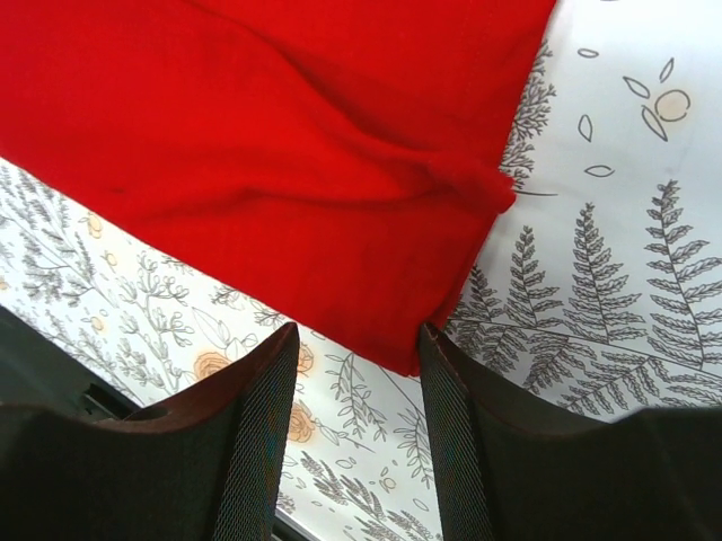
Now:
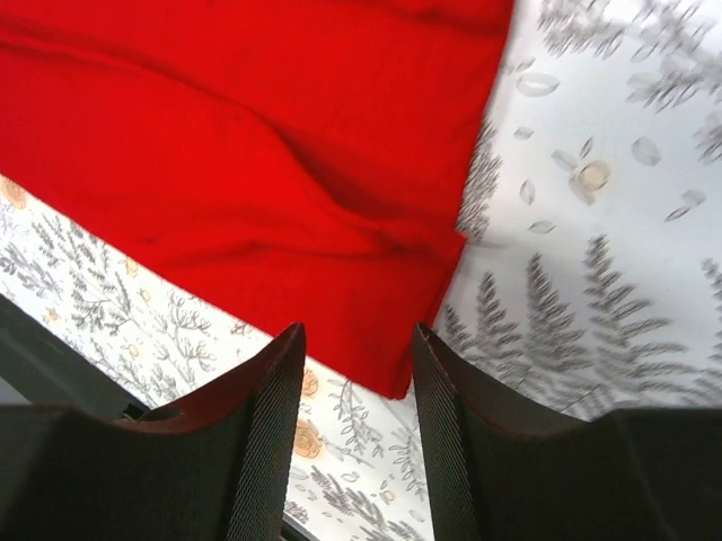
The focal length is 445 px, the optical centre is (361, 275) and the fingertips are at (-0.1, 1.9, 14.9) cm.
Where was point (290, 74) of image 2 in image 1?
out of view
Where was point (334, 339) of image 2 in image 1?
[338, 308]
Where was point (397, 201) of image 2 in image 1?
[426, 138]
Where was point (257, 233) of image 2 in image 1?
[249, 179]
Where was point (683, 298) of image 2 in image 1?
out of view
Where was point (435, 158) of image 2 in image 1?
[478, 85]
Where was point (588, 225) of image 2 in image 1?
[659, 167]
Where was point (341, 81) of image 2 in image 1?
out of view
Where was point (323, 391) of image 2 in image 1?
[319, 367]
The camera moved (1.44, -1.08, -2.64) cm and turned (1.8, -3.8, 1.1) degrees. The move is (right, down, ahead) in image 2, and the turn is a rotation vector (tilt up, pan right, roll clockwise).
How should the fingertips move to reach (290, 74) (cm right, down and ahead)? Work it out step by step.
Same point in image 1: out of view, so can't triangulate
Depth ≈ 16.5 cm
Right of the camera = (x - centre x) * depth / focal length = (290 - 361) * 16.5 / 445 = -2.6 cm
Down from the camera = (y - centre y) * depth / focal length = (74 - 275) * 16.5 / 445 = -7.5 cm
From the fingertips = (right, down, depth) - fingertips = (-2.6, -7.5, 16.5) - (-0.1, 1.9, 14.9) = (-2.5, -9.4, 1.6) cm
Would the fingertips close on that exact spot? no
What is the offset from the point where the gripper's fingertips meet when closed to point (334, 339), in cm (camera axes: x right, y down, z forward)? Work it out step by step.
Same point in image 1: (338, 308)
Lens distortion: small
Corrected for the turn = (338, 308) rotated by (-1.8, 3.8, -1.1) degrees = (368, 322)
Shift in x = 368 - 334 = 34 px
Pixels from centre = 368 - 361 = 7 px
Depth = (focal length * move right - pixels from centre * move ahead) / shift = (445 * 1.44 - 7 * (-2.64)) / 34 = (640.8 - (-18.48)) / 34 = 659.28 / 34 = 19.4 cm
Right of the camera = (x - centre x) * depth / focal length = (334 - 361) * 19.4 / 445 = -1.2 cm
Down from the camera = (y - centre y) * depth / focal length = (339 - 275) * 19.4 / 445 = 2.8 cm
From the fingertips = (right, down, depth) - fingertips = (-1.2, 2.8, 19.4) - (-0.1, 1.9, 14.9) = (-1.1, 0.9, 4.5) cm
Would the fingertips close on that exact spot? no
